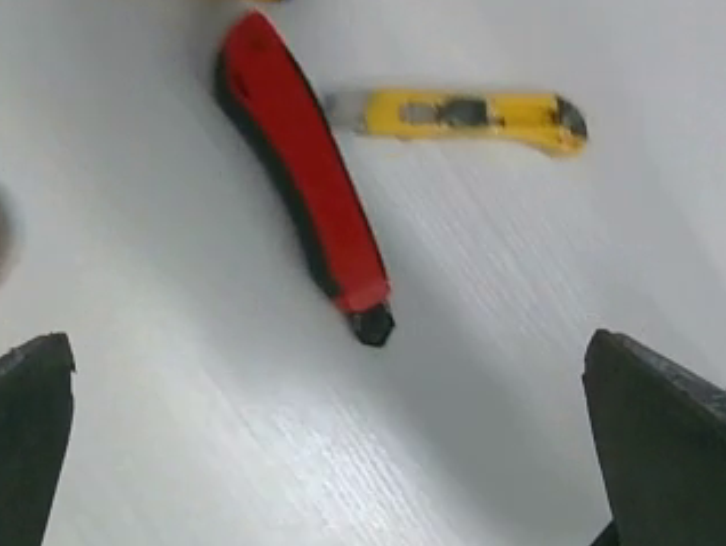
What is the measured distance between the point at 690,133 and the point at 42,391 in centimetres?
46.3

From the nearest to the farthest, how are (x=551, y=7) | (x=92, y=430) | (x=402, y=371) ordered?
(x=92, y=430) < (x=402, y=371) < (x=551, y=7)

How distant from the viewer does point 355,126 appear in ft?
1.40

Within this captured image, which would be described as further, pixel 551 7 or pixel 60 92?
pixel 551 7

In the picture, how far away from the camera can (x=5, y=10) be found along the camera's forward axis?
0.37m

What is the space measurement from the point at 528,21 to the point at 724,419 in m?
0.41

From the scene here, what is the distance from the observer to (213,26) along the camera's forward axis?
0.41 m

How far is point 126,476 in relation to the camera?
0.36m

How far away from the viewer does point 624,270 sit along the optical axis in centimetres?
48.5

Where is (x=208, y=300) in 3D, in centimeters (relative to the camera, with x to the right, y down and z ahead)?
(-6.8, 1.2, 38.9)

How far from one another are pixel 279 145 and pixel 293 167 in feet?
0.04

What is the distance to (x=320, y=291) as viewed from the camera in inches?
16.18

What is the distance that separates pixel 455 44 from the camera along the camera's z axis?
45.9 centimetres

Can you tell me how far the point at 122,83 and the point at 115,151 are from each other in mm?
31

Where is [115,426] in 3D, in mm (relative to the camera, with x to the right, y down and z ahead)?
(-102, 63, 366)

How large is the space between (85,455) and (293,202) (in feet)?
0.47

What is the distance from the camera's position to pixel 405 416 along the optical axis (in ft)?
1.38

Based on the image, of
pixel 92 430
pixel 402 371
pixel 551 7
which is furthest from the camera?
pixel 551 7

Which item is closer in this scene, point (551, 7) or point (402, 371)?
point (402, 371)

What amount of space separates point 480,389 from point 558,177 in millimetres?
123

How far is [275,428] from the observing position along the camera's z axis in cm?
39.4

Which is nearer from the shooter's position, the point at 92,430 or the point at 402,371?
the point at 92,430

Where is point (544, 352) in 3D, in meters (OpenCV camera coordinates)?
(0.092, 0.040, 0.457)
